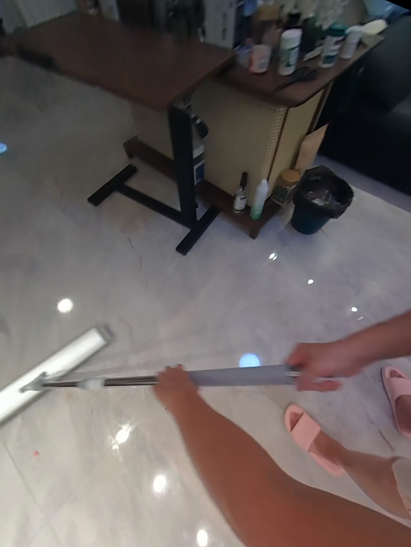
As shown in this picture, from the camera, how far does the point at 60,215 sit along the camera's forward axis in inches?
55.43

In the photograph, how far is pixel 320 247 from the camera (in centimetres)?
129.7

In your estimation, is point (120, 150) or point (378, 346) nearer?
point (378, 346)

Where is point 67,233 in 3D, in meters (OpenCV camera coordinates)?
(-0.825, -0.239, 1.305)

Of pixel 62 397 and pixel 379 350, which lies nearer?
pixel 379 350

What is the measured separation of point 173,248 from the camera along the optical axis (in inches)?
49.59

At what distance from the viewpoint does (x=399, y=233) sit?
1316 mm

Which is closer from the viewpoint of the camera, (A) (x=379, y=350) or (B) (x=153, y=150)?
(A) (x=379, y=350)

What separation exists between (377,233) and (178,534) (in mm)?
1704

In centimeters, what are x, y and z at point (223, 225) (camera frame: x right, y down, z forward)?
(11.0, -29.2, 132.3)

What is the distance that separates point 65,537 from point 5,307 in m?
1.00

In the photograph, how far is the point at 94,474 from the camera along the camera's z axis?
81.7 cm

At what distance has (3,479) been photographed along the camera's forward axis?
0.83 metres

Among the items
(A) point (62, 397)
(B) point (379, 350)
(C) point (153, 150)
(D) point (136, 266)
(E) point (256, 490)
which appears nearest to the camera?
(E) point (256, 490)

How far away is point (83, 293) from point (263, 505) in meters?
1.14

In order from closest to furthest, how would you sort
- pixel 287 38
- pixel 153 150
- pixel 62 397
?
pixel 287 38 → pixel 62 397 → pixel 153 150

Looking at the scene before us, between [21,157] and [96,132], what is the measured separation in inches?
25.44

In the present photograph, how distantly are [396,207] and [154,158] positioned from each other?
5.395ft

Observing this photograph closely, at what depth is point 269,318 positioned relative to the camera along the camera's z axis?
42.13 inches

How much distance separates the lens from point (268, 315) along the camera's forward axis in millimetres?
1078

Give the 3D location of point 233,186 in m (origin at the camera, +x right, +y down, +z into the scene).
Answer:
(0.166, -0.510, 1.275)

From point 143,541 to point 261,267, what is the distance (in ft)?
3.90

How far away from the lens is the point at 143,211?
4.600 feet
